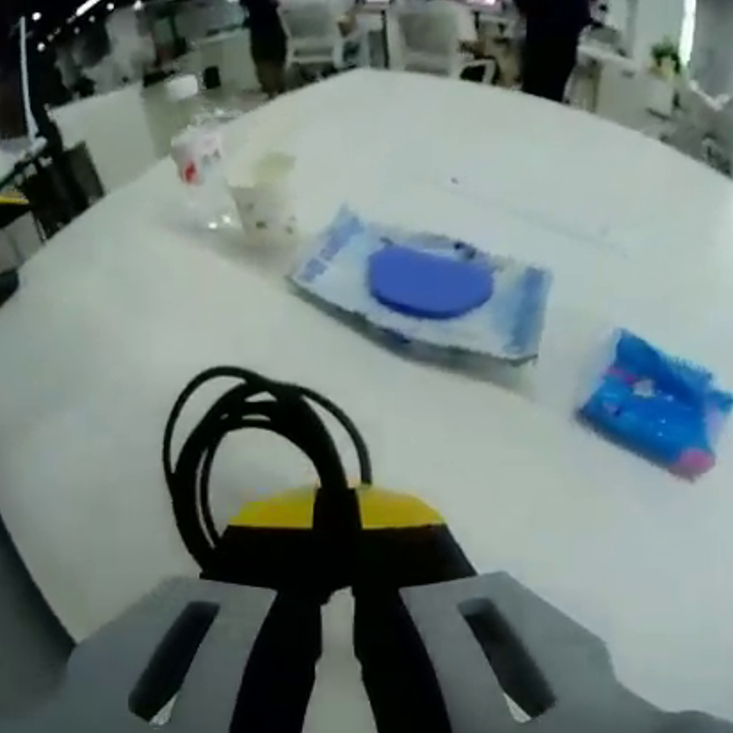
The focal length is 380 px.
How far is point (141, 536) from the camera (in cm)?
19.6
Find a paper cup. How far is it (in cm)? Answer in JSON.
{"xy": [262, 196], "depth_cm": 31.3}
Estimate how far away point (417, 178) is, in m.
0.440
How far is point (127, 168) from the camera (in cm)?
172.7
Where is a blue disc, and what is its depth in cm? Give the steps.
Pixel: (411, 281)
Edges: (368, 273), (488, 298)
Size in the image = sqrt((488 - 368)^2 + (298 - 273)^2) = 123 px
True size ≈ 10.1 cm
Depth = focal length * true size / size in the image = 380 * 10.1 / 123 = 31.2 cm
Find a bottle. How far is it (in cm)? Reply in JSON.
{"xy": [198, 144], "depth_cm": 33.4}
